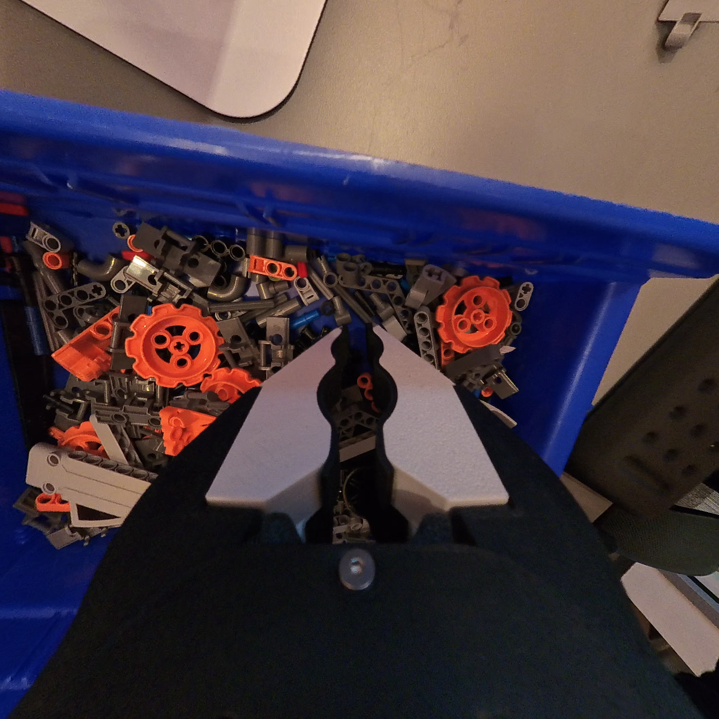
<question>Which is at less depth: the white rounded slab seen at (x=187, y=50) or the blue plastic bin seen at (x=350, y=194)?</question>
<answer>the blue plastic bin</answer>
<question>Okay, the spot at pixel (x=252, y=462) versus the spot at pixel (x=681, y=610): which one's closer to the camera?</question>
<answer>the spot at pixel (x=252, y=462)</answer>
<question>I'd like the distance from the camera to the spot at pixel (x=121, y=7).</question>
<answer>approx. 117 millimeters</answer>
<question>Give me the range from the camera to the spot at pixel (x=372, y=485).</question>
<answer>approx. 177 millimeters</answer>
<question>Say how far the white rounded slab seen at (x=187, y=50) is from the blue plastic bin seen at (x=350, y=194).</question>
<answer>approx. 129 millimeters</answer>
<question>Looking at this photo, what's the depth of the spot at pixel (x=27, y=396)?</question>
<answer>approx. 151 millimeters</answer>
